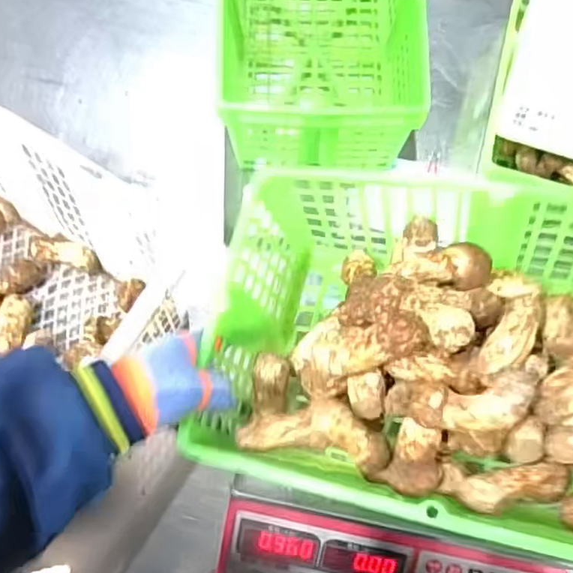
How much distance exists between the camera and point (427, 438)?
37.2cm

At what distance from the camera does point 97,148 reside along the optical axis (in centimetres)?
73.4

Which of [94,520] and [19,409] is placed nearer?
[19,409]

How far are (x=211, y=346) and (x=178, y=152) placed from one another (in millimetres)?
394

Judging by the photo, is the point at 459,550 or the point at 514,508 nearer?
the point at 514,508

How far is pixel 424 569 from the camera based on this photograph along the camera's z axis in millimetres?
473

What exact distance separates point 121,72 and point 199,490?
52.7cm

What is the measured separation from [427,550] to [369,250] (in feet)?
0.86

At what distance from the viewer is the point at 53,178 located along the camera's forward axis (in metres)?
0.57

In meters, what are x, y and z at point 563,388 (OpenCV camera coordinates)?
(0.177, 0.068, 0.366)

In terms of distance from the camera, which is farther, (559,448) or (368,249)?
(368,249)

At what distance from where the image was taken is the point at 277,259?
1.576 feet

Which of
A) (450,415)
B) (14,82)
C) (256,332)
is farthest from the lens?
(14,82)

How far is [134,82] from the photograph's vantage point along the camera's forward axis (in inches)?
30.73

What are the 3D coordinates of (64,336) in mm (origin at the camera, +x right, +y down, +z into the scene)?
(-236, 59, 620)

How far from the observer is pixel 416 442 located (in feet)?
1.22

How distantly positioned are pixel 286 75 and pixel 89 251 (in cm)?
32.6

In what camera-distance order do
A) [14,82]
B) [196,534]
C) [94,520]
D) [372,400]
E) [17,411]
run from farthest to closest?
[14,82] > [94,520] > [196,534] > [372,400] > [17,411]

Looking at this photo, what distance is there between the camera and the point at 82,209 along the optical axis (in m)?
0.58

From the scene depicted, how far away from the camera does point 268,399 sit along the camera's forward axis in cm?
44.4

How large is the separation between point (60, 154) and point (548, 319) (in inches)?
16.64

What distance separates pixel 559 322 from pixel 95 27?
2.229 ft

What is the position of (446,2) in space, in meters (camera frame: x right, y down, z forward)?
(0.207, -0.351, 0.833)
